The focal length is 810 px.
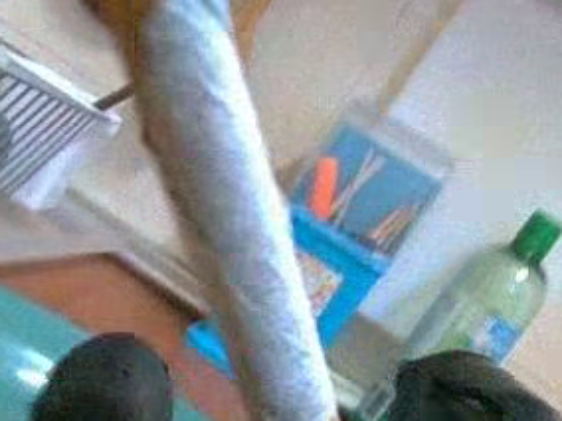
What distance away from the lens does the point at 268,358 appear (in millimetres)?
69

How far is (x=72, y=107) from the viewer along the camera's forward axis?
585 millimetres

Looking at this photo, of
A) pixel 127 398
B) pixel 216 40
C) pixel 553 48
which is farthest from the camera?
pixel 553 48

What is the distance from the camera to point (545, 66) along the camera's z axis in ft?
2.350

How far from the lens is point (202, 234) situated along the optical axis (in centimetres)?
6.5

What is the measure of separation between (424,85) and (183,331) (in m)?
0.298

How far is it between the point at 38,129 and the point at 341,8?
0.301 m

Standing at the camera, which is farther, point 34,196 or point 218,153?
point 34,196

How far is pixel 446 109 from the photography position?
72.0 centimetres

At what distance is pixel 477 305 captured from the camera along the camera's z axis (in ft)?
1.963

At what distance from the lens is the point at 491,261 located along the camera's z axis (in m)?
0.614

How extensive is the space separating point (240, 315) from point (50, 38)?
2.563 ft

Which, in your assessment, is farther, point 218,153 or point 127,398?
point 127,398

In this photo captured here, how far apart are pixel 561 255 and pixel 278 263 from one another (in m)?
0.692

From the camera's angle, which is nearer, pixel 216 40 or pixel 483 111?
pixel 216 40

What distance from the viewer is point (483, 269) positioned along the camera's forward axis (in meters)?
0.615

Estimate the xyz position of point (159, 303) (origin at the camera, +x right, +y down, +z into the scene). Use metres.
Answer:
(-0.110, 0.084, 0.703)

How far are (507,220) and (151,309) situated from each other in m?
0.318

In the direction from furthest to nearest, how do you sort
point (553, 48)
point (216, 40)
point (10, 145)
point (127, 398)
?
point (553, 48) → point (10, 145) → point (127, 398) → point (216, 40)

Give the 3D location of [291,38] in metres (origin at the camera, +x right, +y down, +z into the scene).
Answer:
(0.007, -0.152, 0.745)

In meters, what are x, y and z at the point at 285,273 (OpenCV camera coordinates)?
(0.000, 0.006, 0.068)

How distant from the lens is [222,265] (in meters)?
0.066
